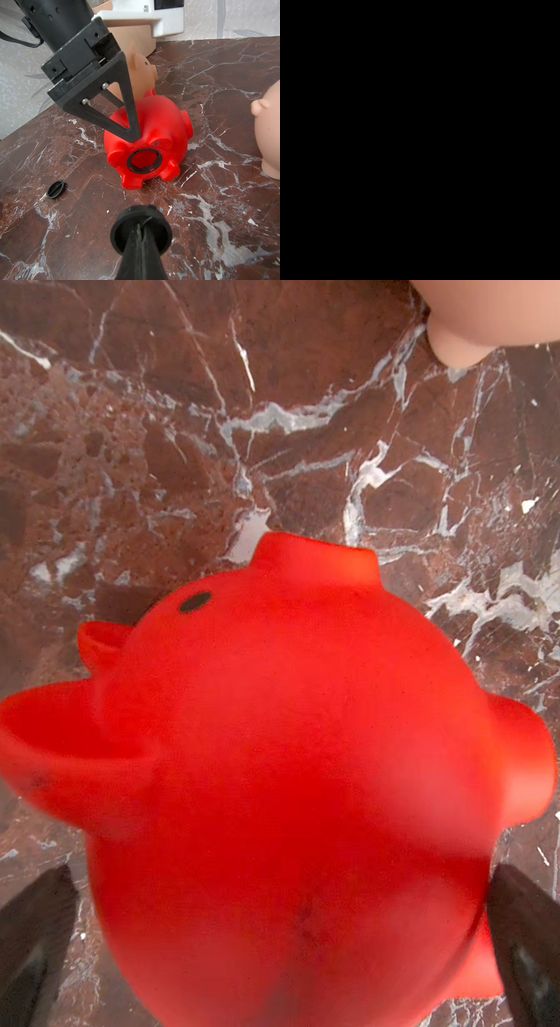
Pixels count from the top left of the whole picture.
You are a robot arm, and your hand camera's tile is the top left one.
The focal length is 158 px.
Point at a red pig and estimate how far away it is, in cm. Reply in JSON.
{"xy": [148, 135], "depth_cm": 17.7}
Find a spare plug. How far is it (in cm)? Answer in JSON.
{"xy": [56, 189], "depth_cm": 28.7}
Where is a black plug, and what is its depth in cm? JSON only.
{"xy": [122, 231], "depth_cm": 9.2}
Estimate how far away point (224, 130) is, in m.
0.252
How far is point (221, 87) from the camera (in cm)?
32.6
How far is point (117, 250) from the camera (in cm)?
9.2
